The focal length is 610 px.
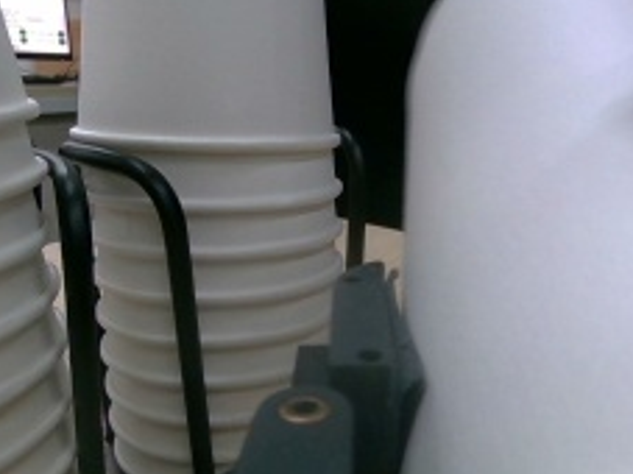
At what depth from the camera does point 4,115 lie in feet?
0.435

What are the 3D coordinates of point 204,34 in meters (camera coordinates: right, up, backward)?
(-0.030, 0.055, -0.171)

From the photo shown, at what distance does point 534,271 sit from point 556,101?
28mm

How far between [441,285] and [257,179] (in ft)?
0.331

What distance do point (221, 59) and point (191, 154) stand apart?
0.090 ft

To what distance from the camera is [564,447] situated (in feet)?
0.196

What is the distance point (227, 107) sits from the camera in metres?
0.174

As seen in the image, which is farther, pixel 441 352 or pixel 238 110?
pixel 238 110

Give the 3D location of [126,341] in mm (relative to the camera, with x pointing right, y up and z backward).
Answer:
(-58, -33, -189)

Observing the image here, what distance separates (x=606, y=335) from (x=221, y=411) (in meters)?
0.148

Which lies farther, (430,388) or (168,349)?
(168,349)

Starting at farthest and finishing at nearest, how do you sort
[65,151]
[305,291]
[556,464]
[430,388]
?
[305,291] > [65,151] > [430,388] > [556,464]

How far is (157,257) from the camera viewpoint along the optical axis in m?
0.178

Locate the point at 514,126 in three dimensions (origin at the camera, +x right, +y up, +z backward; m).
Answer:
(0.030, 0.016, -0.090)

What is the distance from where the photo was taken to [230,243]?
0.180 m

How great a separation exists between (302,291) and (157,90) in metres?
0.073

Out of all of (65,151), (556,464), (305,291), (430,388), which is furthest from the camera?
(305,291)

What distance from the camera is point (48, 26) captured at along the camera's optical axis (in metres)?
1.514

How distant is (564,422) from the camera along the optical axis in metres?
0.061

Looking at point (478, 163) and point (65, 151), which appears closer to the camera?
point (478, 163)

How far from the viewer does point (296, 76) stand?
0.185 metres

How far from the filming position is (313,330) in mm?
202

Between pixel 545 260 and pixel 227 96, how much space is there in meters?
0.121
